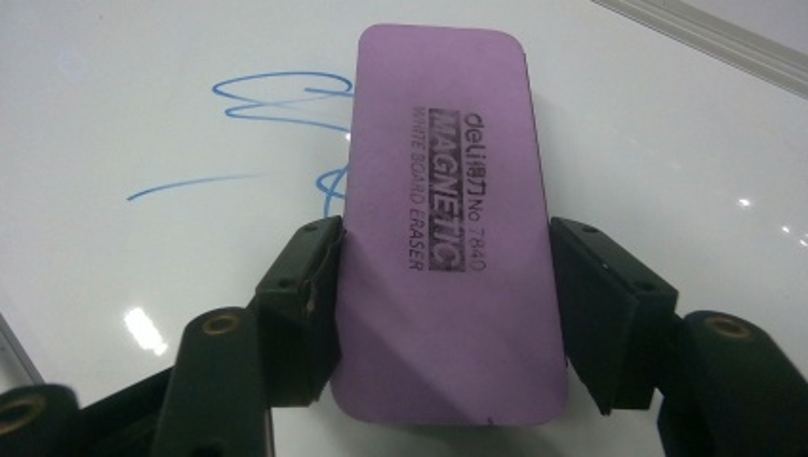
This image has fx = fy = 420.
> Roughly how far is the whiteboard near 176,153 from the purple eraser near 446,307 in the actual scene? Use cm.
approx. 12.4cm
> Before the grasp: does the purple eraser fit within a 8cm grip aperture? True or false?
true
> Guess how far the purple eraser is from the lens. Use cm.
approx. 8.6cm
